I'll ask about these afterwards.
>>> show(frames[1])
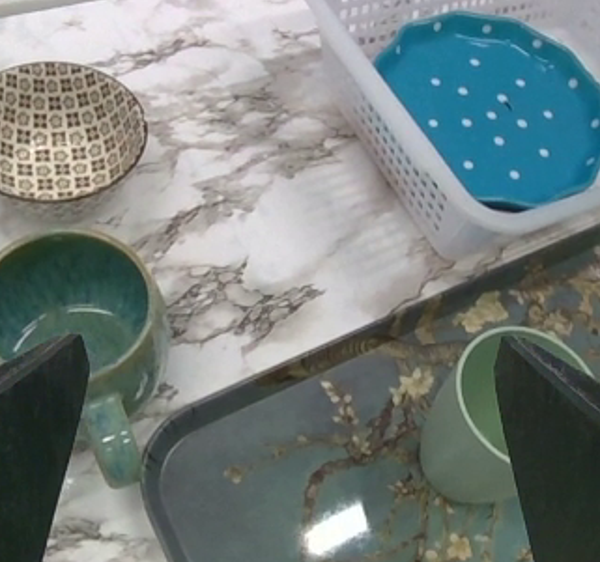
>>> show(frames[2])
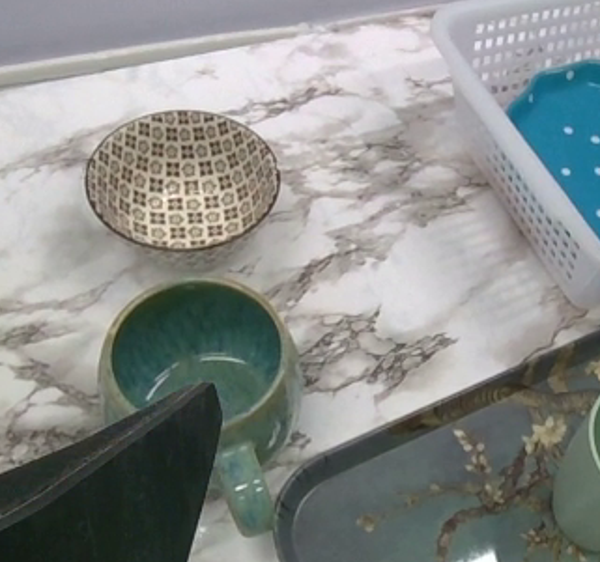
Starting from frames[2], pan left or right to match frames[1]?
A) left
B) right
B
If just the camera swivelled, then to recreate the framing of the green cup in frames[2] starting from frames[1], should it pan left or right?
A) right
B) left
B
